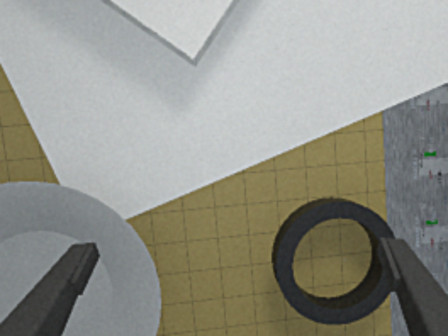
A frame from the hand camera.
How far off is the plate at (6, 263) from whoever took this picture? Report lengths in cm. Approximately 31.5 cm.
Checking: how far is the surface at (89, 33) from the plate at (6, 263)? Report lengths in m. My estimate is 0.194 m.
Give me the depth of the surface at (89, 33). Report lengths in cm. About 30.8 cm.
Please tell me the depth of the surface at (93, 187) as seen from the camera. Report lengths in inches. The depth is 12.5 in.
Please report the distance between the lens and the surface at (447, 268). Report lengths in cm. It's 107.3 cm away.
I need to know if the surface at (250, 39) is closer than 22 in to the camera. yes
